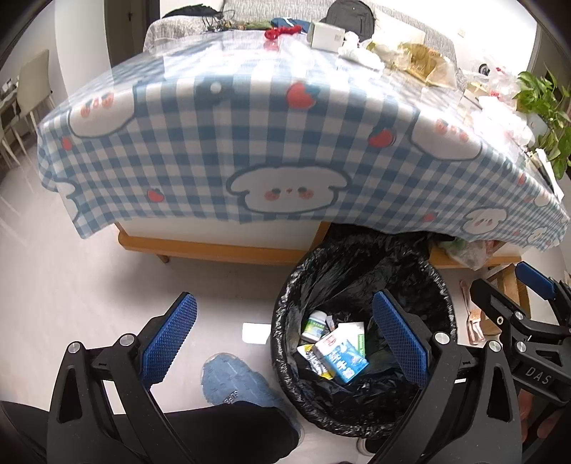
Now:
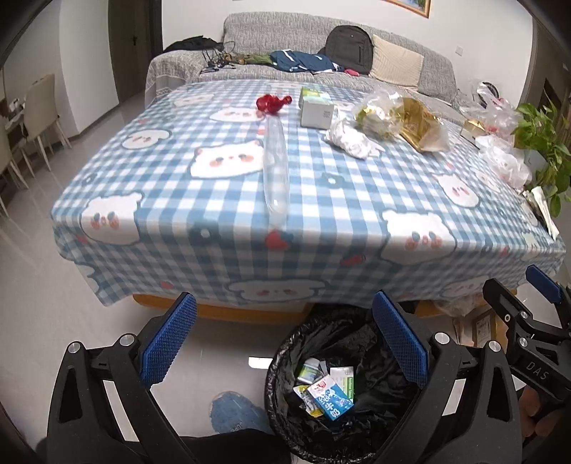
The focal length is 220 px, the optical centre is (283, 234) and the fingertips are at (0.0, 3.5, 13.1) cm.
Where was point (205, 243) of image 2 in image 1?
[213, 102]
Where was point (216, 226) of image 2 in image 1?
[231, 78]
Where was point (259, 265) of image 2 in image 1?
[274, 137]
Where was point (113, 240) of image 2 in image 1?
[102, 128]
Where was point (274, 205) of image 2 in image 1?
[295, 71]
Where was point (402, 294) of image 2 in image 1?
[426, 214]
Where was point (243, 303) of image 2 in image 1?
[246, 219]
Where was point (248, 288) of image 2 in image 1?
[256, 186]
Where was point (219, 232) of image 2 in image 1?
[233, 84]
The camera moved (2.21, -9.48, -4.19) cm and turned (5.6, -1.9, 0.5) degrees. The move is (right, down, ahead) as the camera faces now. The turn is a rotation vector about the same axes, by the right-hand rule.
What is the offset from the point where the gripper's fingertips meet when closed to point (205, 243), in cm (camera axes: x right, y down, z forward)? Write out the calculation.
In image 1: (213, 102)
Lens distortion: too large to triangulate
Estimated depth ≈ 19.4 cm
Right of the camera ≈ -7.2 cm
Down from the camera ≈ 0.8 cm
From the fingertips = (right, down, depth) − fingertips = (-7.2, 0.8, 19.4) − (0.0, 3.5, 13.1) = (-7.2, -2.7, 6.3) cm
Between the fingers? no
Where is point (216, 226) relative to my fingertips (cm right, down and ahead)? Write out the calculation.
In image 1: (231, 78)
Lens distortion: too large to triangulate
Estimated depth ≈ 18.5 cm
Right of the camera ≈ -5.8 cm
Down from the camera ≈ -0.6 cm
From the fingertips = (right, down, depth) − fingertips = (-5.8, -0.6, 18.5) − (0.0, 3.5, 13.1) = (-5.8, -4.1, 5.4) cm
Between the fingers? no
